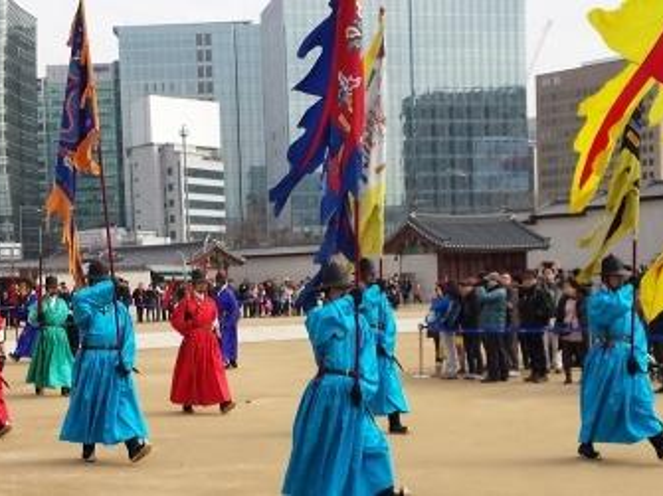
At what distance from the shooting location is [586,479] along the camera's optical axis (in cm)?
915

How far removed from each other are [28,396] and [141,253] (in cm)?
4936

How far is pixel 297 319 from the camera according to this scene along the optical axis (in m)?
40.9

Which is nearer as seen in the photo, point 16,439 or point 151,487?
point 151,487

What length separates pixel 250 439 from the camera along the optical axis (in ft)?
39.1

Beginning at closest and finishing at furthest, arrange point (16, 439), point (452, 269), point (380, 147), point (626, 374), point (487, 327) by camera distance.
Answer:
point (380, 147)
point (626, 374)
point (16, 439)
point (487, 327)
point (452, 269)

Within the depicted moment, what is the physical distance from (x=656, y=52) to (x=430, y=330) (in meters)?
11.6

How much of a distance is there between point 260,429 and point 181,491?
347 cm

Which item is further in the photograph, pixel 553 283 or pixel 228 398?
pixel 553 283

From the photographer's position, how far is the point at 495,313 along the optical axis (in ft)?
56.3

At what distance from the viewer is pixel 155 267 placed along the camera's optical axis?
61.6m

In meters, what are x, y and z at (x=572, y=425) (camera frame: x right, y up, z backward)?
(2.43, -1.79, -12.23)

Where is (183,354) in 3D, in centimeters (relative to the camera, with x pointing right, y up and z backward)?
(-173, -125, -1438)

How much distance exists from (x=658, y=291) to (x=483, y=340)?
10.7m

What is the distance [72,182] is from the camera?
41.2ft

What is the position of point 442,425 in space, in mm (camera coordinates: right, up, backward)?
(1148, -1844, -12628)

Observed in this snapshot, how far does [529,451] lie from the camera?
35.0 ft

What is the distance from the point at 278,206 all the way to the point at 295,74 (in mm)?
66251

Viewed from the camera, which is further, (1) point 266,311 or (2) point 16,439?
(1) point 266,311

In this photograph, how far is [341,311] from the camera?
7.73 meters

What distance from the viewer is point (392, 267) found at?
4732 centimetres

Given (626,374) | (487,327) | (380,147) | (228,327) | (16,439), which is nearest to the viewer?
(380,147)

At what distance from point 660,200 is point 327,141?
3246 cm
